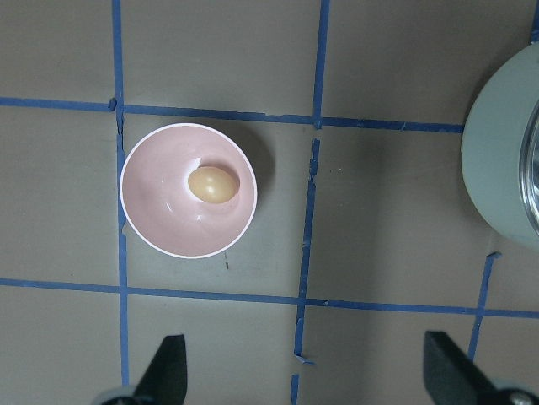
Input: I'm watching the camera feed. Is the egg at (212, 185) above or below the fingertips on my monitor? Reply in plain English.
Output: The egg at (212, 185) appears above the fingertips in the camera image.
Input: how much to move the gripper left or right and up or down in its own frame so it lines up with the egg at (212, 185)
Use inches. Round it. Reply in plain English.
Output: To line the gripper up with the egg at (212, 185) in its own frame, it should move 3in to the left and 2in up.
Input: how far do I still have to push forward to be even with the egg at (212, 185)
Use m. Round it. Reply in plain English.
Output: To be level with the egg at (212, 185), the gripper must still advance 0.30m.
